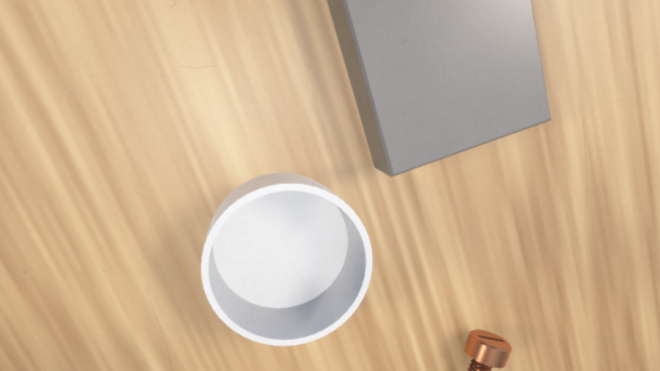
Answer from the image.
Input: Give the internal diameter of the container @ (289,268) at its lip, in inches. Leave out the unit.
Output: 1.8
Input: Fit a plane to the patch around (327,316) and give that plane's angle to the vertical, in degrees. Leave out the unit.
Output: 1
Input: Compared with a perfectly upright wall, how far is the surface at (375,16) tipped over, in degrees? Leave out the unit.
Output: 90
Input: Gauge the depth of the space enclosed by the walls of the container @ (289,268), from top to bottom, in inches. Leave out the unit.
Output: 0.8
